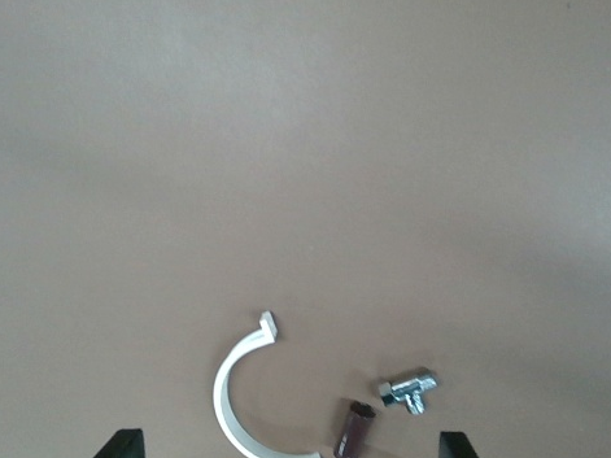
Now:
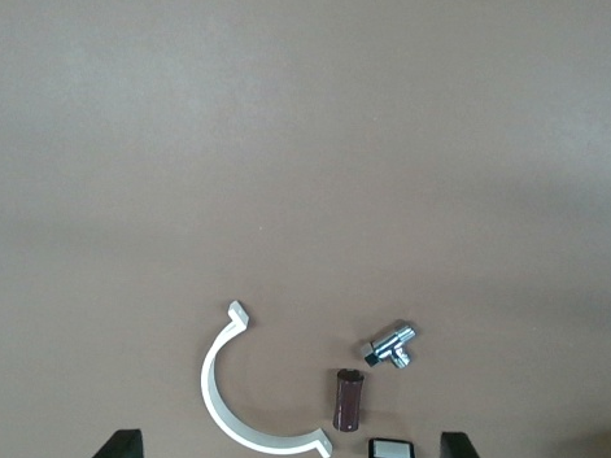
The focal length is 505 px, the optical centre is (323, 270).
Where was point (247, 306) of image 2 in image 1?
[278, 319]
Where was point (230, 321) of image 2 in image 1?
[257, 329]
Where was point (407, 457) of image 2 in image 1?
out of view
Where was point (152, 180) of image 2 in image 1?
[217, 177]
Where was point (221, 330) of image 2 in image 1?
[245, 336]
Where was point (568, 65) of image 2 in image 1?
out of view
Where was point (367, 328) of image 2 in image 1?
[389, 368]
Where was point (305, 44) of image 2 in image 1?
[399, 84]
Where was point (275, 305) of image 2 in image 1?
[306, 325]
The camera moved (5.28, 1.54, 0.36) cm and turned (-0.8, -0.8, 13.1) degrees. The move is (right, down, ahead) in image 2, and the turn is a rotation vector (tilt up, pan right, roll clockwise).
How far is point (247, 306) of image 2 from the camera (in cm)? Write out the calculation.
In image 1: (278, 319)
Lens distortion: small
Without the rotation = (278, 319) rotated by (0.8, 0.8, -13.1) degrees = (297, 320)
Disparity in x = 297 - 247 = 50 px
Pixels from centre = 297 - 323 = -26 px
Depth = (focal length * move right - pixels from centre * move ahead) / disparity = (505 * 5.28 - (-26) * 0.36) / 50 = (2666.4 - (-9.36)) / 50 = 2675.76 / 50 = 53.5 cm
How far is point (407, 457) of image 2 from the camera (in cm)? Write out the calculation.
In image 1: out of view, so can't triangulate
Estimated depth ≈ 54.1 cm
